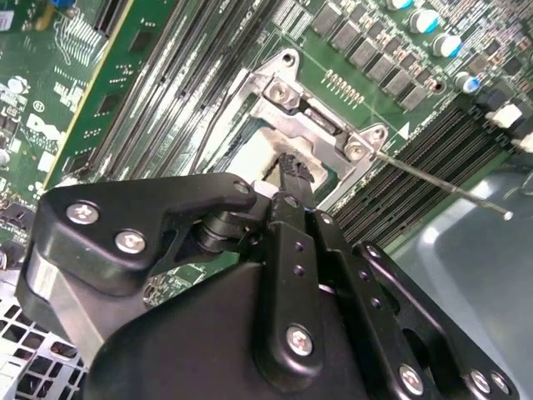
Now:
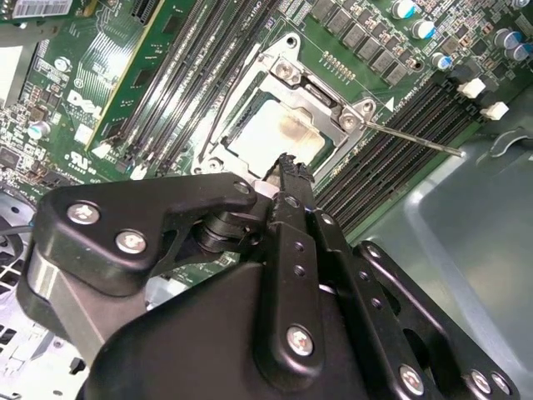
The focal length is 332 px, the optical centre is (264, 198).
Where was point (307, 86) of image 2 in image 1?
[307, 111]
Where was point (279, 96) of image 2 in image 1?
[274, 122]
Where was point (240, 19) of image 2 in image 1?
[226, 33]
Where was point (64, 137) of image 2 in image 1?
[26, 166]
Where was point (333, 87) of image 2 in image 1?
[338, 112]
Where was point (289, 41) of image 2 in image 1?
[285, 58]
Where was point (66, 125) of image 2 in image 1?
[27, 153]
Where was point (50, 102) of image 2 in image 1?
[6, 128]
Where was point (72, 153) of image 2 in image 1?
[37, 184]
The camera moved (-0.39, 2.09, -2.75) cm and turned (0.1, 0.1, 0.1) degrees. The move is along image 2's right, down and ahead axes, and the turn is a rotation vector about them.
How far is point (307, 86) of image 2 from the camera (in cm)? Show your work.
Same point in image 1: (307, 111)
Lens distortion: small
Corrected for the turn = (307, 111) rotated by (-0.1, -0.1, -0.1) degrees = (306, 112)
Disparity in y = 112 − 86 = 26 px
Pixels from centre = 112 − 198 = -86 px
Depth = (focal length × move down − pixels from centre × move ahead) / disparity = (332 × 2.09 − (-86) × (-2.75)) / 26 = (693.88 − 236.5) / 26 = 457.38 / 26 = 17.6 cm
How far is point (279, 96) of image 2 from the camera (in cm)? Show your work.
Same point in image 1: (274, 122)
Lens distortion: small
Corrected for the turn = (274, 122) rotated by (-0.1, -0.1, -0.1) degrees = (273, 123)
Disparity in y = 123 − 96 = 27 px
Pixels from centre = 123 − 198 = -75 px
Depth = (focal length × move down − pixels from centre × move ahead) / disparity = (332 × 2.09 − (-75) × (-2.75)) / 27 = (693.88 − 206.25) / 27 = 487.63 / 27 = 18.1 cm
